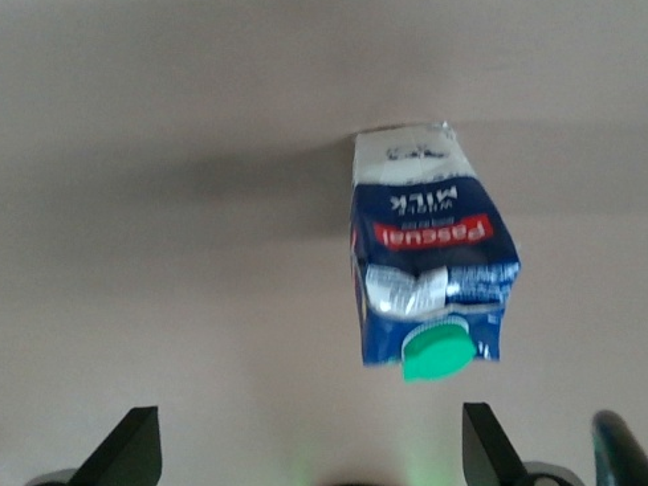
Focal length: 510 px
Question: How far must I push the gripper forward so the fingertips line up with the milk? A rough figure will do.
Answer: 6 cm

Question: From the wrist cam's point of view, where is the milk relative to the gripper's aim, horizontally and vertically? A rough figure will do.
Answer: Right: 5 cm, up: 3 cm

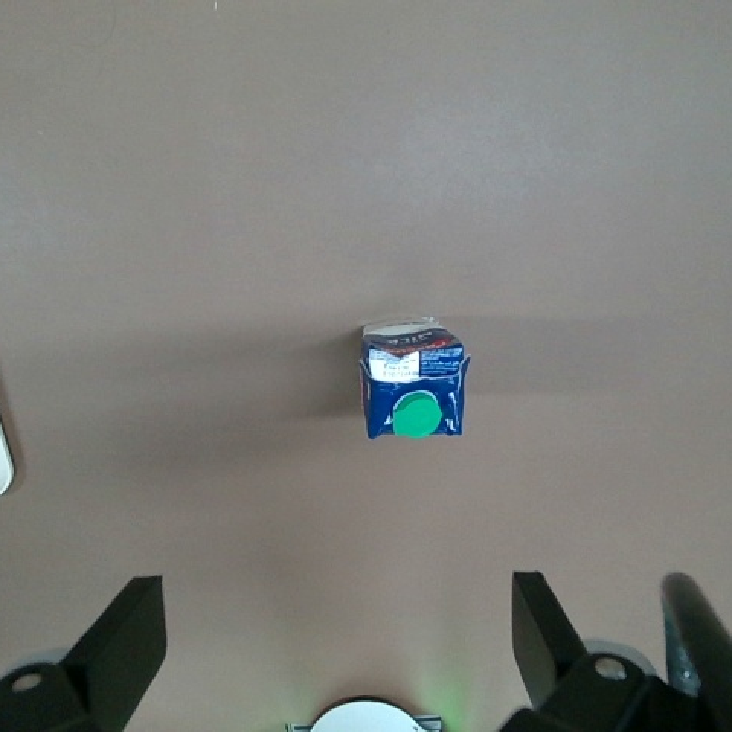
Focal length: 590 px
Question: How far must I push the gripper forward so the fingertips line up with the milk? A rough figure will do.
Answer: 24 cm

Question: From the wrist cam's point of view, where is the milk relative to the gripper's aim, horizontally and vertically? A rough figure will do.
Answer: Right: 4 cm, up: 1 cm

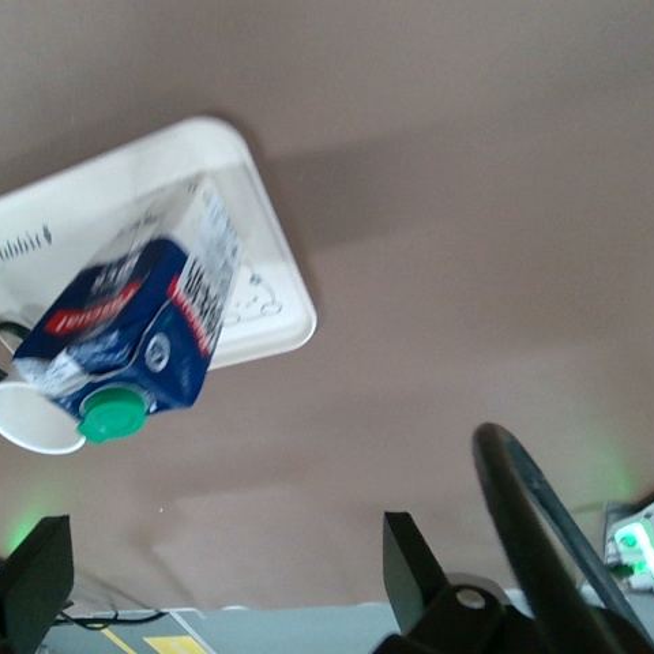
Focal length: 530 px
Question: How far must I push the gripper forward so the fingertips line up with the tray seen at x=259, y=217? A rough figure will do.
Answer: 27 cm

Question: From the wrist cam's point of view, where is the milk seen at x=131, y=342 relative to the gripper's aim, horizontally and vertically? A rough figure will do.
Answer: Left: 5 cm, up: 4 cm

